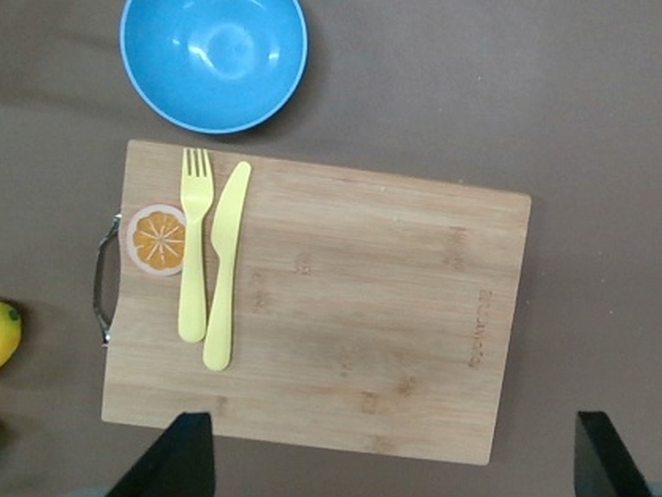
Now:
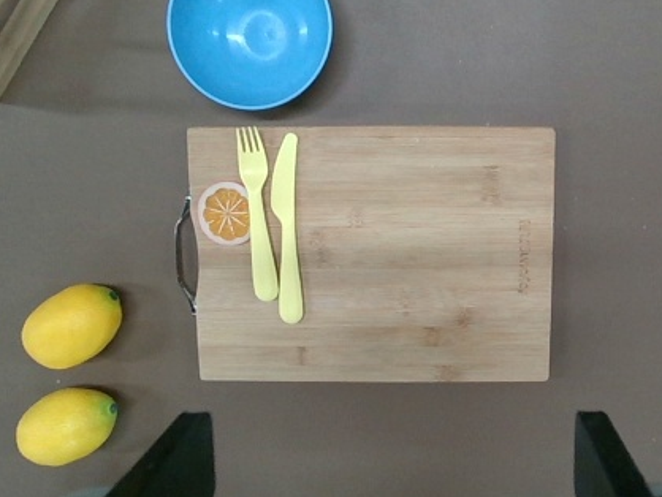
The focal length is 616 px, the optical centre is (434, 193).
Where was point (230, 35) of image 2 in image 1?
[192, 46]
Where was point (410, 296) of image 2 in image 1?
[351, 357]
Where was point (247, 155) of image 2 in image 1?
[192, 180]
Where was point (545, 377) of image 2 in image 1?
[485, 461]
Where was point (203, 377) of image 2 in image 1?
[105, 418]
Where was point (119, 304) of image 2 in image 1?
[19, 325]
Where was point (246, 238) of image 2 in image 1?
[177, 269]
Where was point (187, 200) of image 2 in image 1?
[117, 218]
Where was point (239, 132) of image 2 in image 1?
[187, 152]
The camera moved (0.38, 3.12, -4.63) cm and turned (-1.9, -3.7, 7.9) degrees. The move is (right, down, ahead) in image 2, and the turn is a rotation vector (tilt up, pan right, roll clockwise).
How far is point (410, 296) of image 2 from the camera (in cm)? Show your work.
In image 1: (351, 357)
Lens distortion: small
Corrected for the turn = (351, 357) rotated by (1.9, 3.7, -7.9) degrees = (413, 342)
Parallax in y = 342 - 296 = 46 px
Pixels from centre = 342 - 193 = 149 px
Depth = (focal length · move down - pixels from centre · move ahead) / parallax = (616 · 3.12 - 149 · (-4.63)) / 46 = (1921.92 - (-689.87)) / 46 = 2611.79 / 46 = 56.8 cm
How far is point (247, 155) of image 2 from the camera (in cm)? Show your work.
In image 1: (192, 180)
Lens distortion: small
Corrected for the turn = (192, 180) rotated by (1.9, 3.7, -7.9) degrees = (236, 190)
Parallax in y = 190 - 155 = 35 px
Pixels from centre = 190 - 193 = -3 px
Depth = (focal length · move down - pixels from centre · move ahead) / parallax = (616 · 3.12 - (-3) · (-4.63)) / 35 = (1921.92 - 13.89) / 35 = 1908.03 / 35 = 54.5 cm
